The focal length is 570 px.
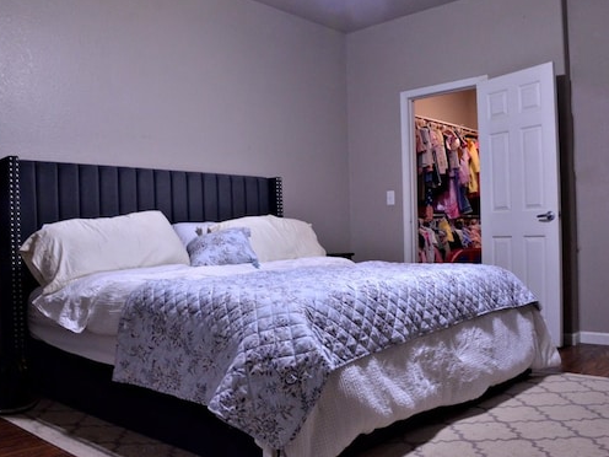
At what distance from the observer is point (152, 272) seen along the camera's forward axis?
2832 millimetres

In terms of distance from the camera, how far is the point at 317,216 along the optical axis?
496 centimetres

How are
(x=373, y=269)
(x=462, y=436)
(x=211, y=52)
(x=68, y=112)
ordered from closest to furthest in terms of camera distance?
(x=462, y=436), (x=373, y=269), (x=68, y=112), (x=211, y=52)

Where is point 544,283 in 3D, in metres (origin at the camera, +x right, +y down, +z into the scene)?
(1.65, 0.38, 3.92)

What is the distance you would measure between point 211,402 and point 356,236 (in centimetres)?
362

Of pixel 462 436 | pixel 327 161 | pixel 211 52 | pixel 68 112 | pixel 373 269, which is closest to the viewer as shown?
pixel 462 436

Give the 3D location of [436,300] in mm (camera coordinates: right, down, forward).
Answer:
(557, 303, 2413)

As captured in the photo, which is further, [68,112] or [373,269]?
[68,112]

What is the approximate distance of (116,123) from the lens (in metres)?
3.63

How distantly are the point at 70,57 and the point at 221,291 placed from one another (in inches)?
85.4

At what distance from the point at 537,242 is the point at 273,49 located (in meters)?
2.52

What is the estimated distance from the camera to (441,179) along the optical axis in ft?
18.8

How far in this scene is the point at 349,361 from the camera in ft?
6.28

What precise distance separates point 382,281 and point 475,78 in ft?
9.14

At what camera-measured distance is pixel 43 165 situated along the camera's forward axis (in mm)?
3199

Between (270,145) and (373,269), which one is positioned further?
(270,145)

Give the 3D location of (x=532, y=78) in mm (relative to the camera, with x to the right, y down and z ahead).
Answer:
(1585, -1046, 3962)

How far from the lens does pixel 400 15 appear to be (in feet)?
15.9

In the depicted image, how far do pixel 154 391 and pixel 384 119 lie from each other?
3.50 m

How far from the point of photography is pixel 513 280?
2.98m

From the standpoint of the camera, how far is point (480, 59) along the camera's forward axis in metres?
4.46

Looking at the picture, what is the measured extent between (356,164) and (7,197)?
3.06m
